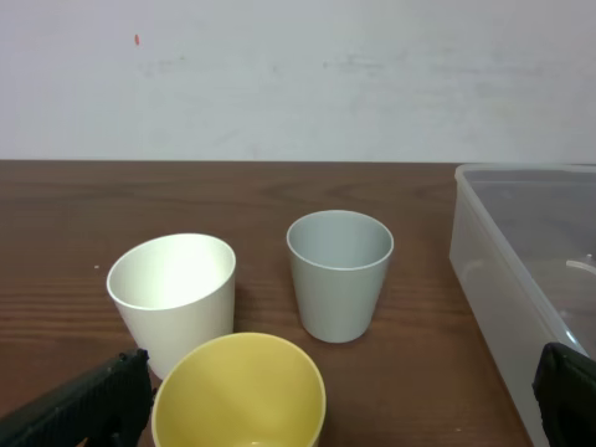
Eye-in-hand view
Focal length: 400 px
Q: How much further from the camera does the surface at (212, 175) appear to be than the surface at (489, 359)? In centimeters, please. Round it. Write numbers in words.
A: Twenty-eight centimetres
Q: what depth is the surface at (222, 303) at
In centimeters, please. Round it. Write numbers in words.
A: Twenty-six centimetres
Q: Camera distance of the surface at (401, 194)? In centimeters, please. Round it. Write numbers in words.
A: Fifty-two centimetres
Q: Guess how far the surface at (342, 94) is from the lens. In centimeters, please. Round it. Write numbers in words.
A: Fifty-four centimetres
